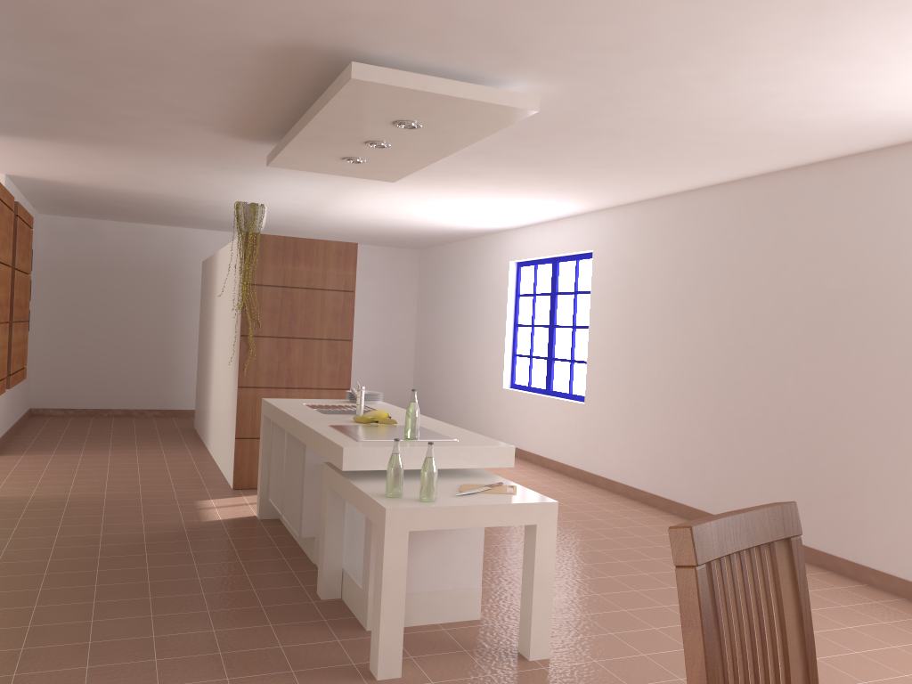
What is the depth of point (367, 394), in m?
5.425
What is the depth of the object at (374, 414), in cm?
429.3
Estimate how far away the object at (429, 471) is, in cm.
311.5
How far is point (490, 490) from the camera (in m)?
3.396
